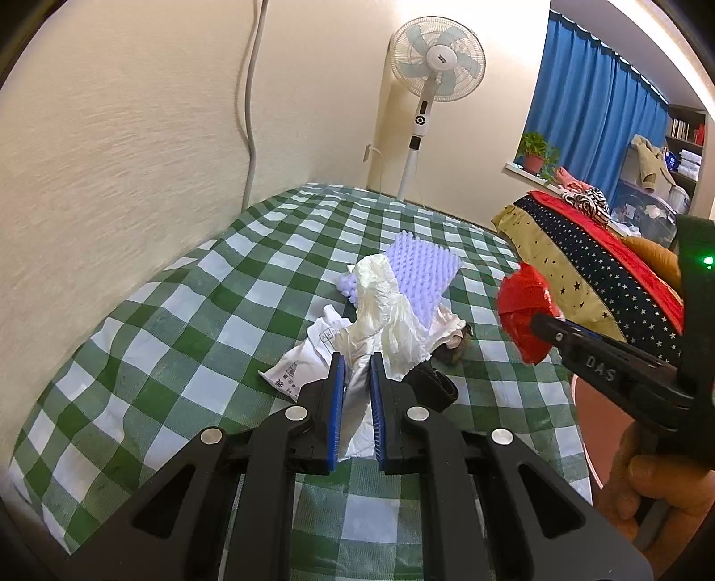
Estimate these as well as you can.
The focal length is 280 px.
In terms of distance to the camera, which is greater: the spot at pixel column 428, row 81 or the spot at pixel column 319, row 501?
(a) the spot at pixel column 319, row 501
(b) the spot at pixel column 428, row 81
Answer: b
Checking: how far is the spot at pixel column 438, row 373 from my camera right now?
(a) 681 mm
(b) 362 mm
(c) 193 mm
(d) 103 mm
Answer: c
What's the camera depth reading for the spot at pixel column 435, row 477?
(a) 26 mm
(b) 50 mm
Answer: b
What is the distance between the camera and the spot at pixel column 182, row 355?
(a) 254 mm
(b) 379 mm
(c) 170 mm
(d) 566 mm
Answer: c
